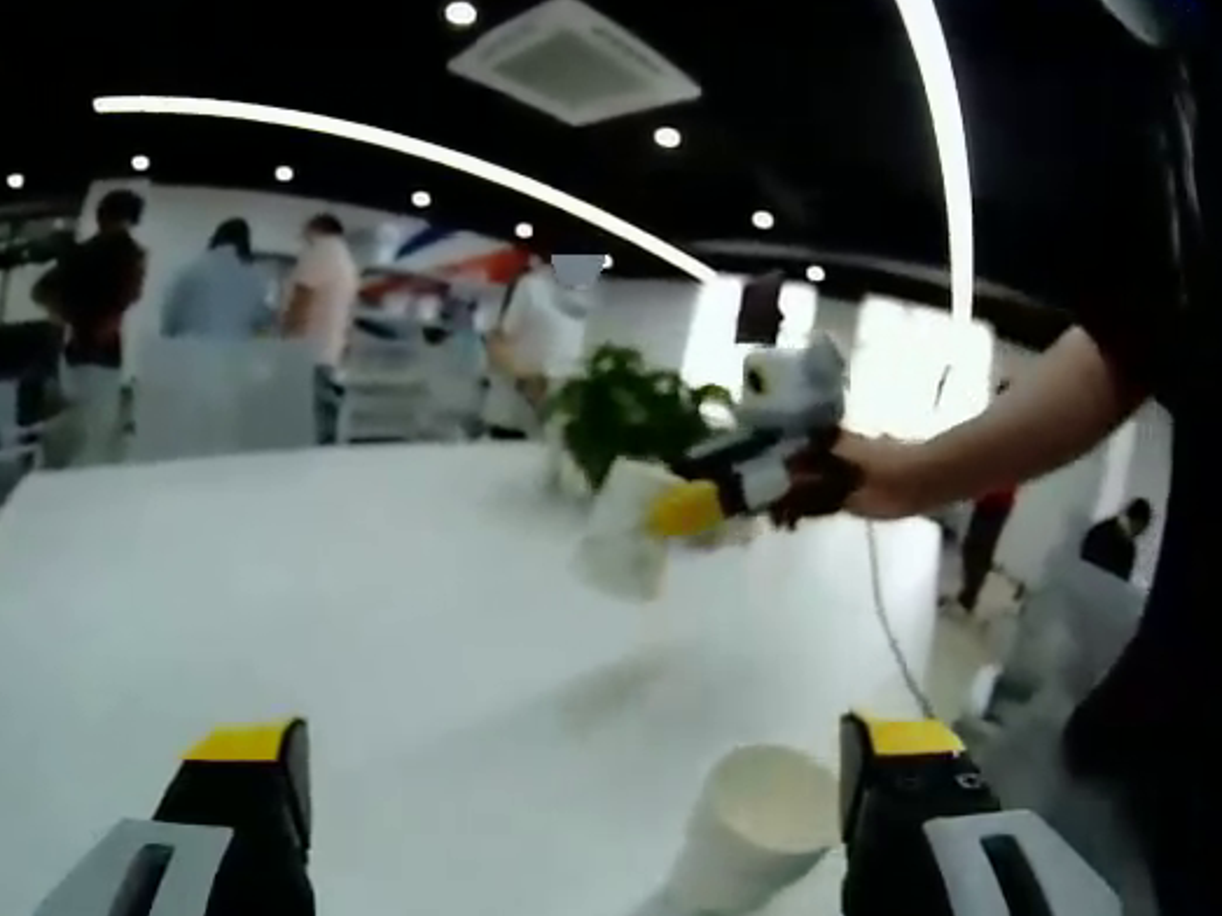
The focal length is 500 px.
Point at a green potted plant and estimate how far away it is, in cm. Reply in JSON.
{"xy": [625, 410], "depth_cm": 77.3}
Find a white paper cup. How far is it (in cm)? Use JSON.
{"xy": [765, 823], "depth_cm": 17.4}
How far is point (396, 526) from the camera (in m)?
0.711
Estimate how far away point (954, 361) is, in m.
3.810
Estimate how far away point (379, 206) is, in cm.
439.8
